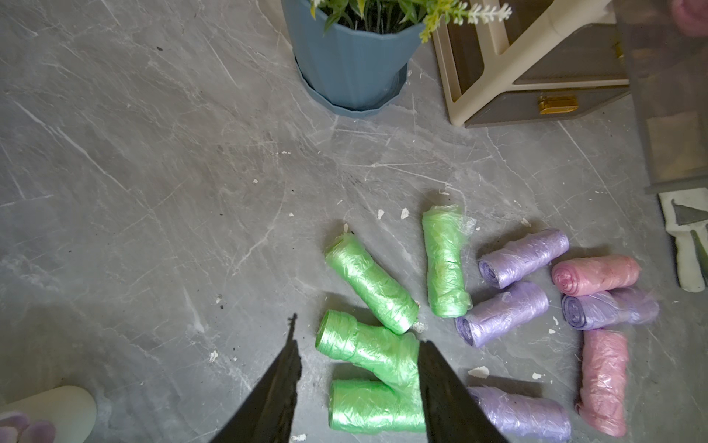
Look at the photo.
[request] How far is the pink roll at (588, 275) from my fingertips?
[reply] 332 mm.
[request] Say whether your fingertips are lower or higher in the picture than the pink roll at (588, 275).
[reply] Lower.
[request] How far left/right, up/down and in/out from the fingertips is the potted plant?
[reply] Left: 1 mm / up: 108 mm / forward: 146 mm.
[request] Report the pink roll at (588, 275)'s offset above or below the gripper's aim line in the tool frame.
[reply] Down: 101 mm.
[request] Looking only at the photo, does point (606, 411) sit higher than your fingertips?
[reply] No.
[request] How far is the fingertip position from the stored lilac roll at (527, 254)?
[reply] 262 mm.
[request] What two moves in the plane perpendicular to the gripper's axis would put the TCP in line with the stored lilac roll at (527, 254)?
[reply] Right: 190 mm / down: 73 mm.
